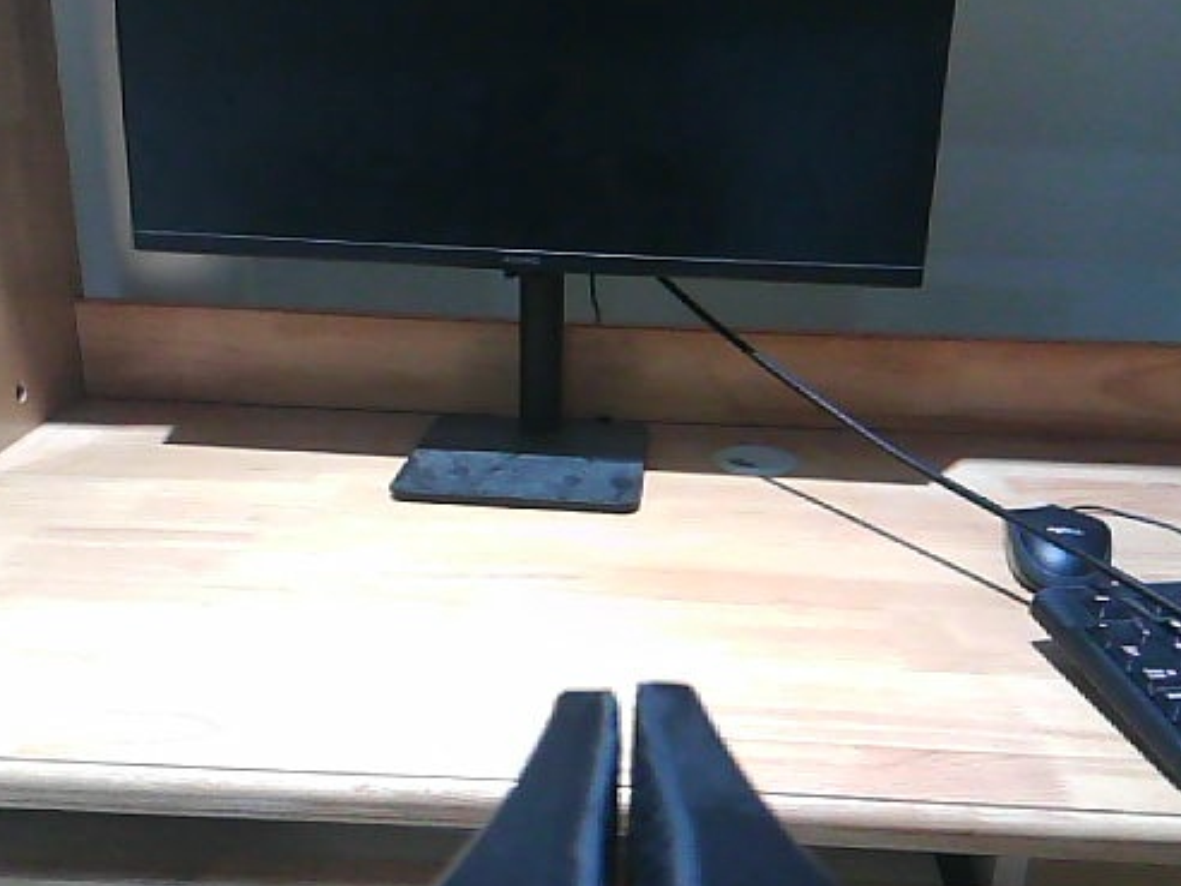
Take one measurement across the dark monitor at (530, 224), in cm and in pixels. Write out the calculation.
True span ≈ 54.9 cm
Opposite edges: (133, 224), (927, 224)
Span in the image = 927 - 133 = 794 px
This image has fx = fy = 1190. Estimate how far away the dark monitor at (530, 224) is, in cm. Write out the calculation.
Distance = focal length · true span / span in the image = 1190 · 54.9 / 794 = 82.3 cm
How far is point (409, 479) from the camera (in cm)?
84.2
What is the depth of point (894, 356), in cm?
100.7
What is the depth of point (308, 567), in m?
0.71
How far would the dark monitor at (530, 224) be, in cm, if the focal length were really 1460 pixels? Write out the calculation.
Distance = focal length · true span / span in the image = 1460 · 54.9 / 794 = 100.9 cm
